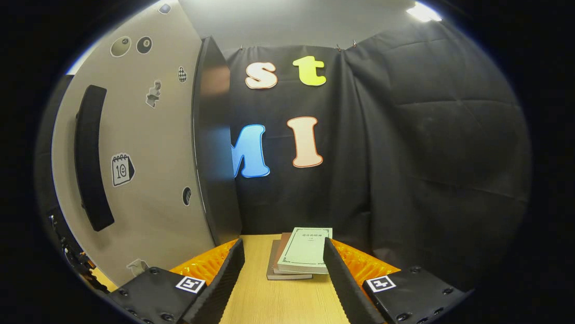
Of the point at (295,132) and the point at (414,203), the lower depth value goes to the point at (414,203).
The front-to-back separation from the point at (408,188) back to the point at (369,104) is 15.9 cm.
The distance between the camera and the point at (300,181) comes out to 82.0 cm.
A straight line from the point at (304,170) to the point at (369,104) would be 50.4 cm long.
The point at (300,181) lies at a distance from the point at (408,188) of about 51.2 cm.
